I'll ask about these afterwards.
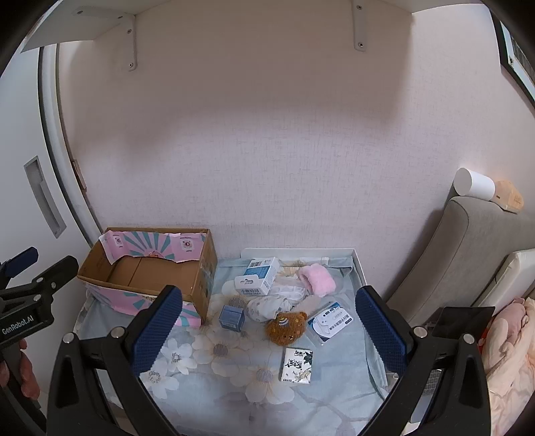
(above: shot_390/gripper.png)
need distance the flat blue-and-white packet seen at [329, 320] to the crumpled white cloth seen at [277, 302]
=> In the real scene, the flat blue-and-white packet seen at [329, 320] and the crumpled white cloth seen at [277, 302] are separated by 4.1 inches, point to point.
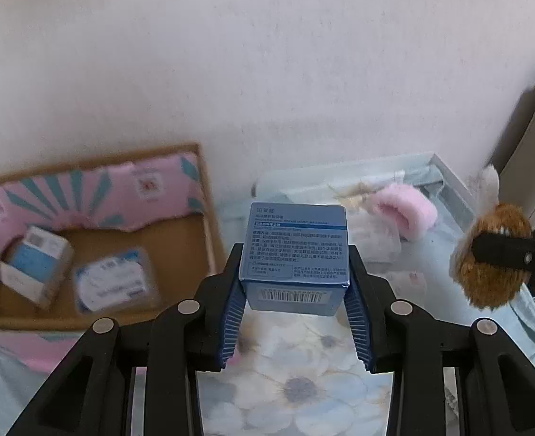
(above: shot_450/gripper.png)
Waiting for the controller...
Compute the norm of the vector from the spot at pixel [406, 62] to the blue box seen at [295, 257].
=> The direct distance between the spot at pixel [406, 62] and the blue box seen at [295, 257] works out to 10.7 inches.
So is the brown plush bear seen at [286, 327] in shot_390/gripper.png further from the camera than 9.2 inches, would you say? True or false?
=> true
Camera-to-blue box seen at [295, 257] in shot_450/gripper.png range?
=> The blue box seen at [295, 257] in shot_450/gripper.png has a depth from the camera of 4.0 inches.
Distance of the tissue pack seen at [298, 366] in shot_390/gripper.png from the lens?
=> The camera depth at the tissue pack seen at [298, 366] in shot_390/gripper.png is 11.4 inches.
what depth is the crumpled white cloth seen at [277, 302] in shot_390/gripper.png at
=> The photo places the crumpled white cloth seen at [277, 302] in shot_390/gripper.png at a depth of 13.7 inches.
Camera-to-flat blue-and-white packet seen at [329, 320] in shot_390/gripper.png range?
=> The camera depth at the flat blue-and-white packet seen at [329, 320] in shot_390/gripper.png is 13.3 inches.
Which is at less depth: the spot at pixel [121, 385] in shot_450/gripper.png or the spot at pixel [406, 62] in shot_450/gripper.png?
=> Of the spot at pixel [121, 385] in shot_450/gripper.png and the spot at pixel [406, 62] in shot_450/gripper.png, nearest the camera position is the spot at pixel [121, 385] in shot_450/gripper.png.
